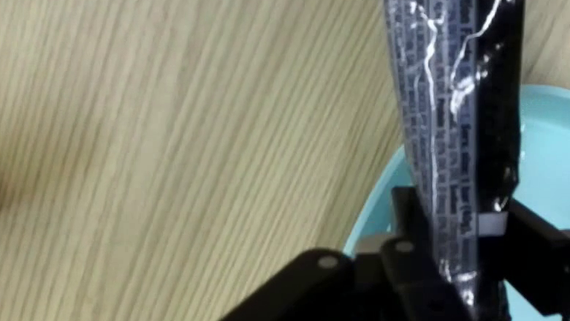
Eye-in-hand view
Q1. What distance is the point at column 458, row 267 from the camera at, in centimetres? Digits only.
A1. 14.4

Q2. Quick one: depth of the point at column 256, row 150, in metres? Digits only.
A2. 0.247

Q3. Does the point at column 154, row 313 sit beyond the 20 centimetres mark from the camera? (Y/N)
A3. Y

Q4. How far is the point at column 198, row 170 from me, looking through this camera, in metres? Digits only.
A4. 0.253

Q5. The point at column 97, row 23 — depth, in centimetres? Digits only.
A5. 24.6

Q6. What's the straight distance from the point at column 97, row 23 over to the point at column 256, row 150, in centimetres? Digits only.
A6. 8.8

